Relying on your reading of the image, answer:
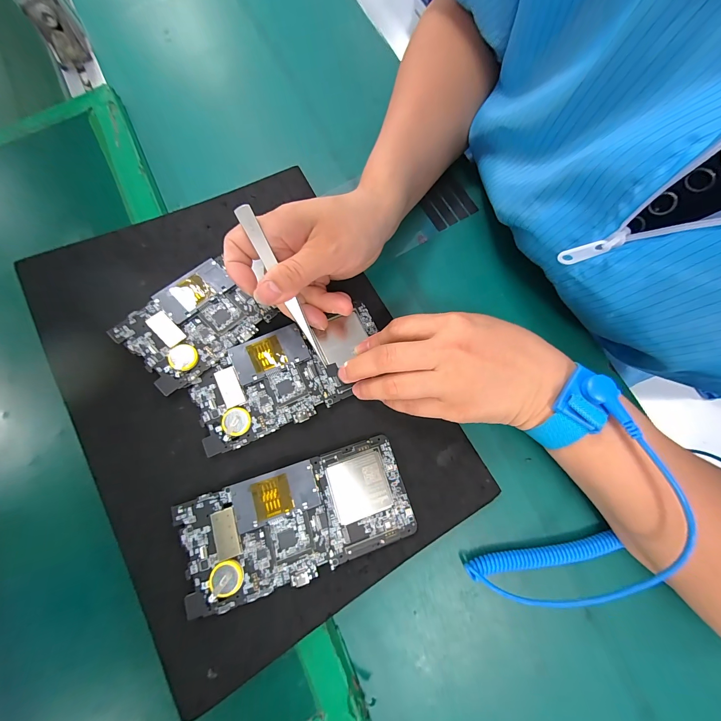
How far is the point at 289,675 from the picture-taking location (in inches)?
8.25

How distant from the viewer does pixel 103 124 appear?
1.000 feet

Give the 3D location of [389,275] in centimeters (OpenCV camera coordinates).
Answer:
(2.7, -7.9, 28.7)

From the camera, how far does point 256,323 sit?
10.00 inches

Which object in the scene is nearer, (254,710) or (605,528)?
(254,710)

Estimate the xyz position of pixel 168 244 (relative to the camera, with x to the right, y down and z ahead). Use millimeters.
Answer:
(-167, -101, 270)

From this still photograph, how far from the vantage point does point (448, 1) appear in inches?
9.73

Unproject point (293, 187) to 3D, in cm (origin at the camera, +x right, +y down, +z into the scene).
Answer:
(-6.6, -17.0, 30.4)

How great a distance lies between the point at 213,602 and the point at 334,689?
0.100m

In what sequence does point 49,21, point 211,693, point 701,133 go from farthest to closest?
point 49,21, point 211,693, point 701,133

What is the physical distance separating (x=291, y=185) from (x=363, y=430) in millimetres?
243

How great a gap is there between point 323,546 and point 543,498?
18.3 centimetres

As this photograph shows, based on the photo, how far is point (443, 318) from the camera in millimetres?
208

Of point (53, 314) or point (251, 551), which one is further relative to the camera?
point (53, 314)

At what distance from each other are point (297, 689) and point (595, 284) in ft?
1.077

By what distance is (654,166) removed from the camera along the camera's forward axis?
0.440ft

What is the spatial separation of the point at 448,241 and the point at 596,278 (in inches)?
5.23

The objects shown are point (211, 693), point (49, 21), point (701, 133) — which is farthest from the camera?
point (49, 21)

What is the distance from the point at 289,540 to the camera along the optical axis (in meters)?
0.213

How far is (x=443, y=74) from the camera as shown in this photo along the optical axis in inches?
9.94

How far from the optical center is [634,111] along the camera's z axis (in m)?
0.154

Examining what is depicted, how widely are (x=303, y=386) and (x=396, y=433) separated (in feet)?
0.269

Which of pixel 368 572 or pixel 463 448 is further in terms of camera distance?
pixel 463 448
